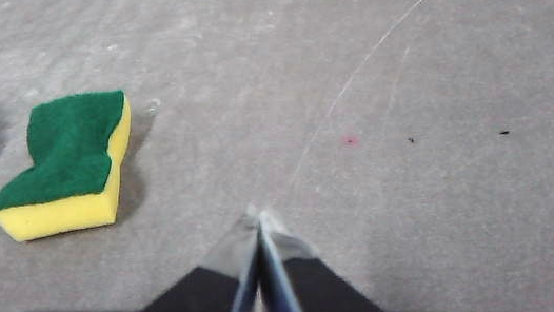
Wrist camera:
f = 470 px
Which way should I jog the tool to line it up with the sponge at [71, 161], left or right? Left.
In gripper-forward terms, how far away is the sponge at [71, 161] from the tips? ~15.3 centimeters.
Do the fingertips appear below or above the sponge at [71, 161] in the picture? Below.
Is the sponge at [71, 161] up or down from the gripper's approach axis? Down.
